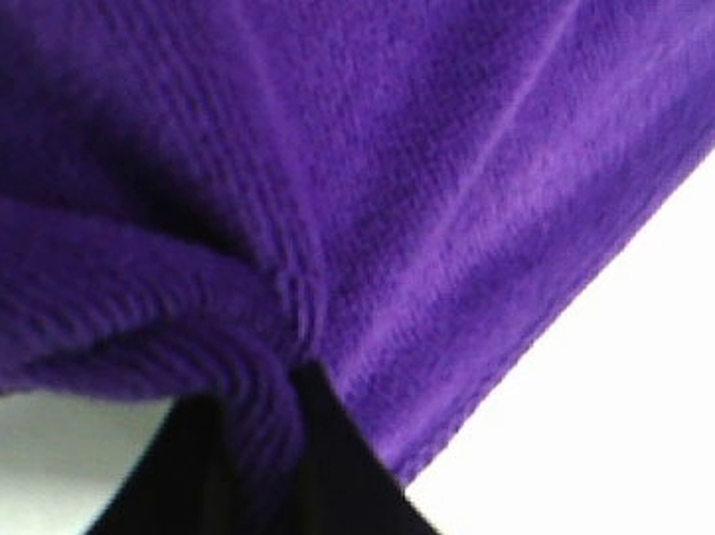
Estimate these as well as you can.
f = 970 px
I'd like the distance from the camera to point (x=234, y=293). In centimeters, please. From the lens, point (x=234, y=293) is about 11.3 cm away.
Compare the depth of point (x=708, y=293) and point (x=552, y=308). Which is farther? Looking at point (x=708, y=293) and point (x=552, y=308), the one further back is point (x=708, y=293).
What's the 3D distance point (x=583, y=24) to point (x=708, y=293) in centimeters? The 3D distance between point (x=583, y=24) and point (x=708, y=293) comes to 6.6 cm.
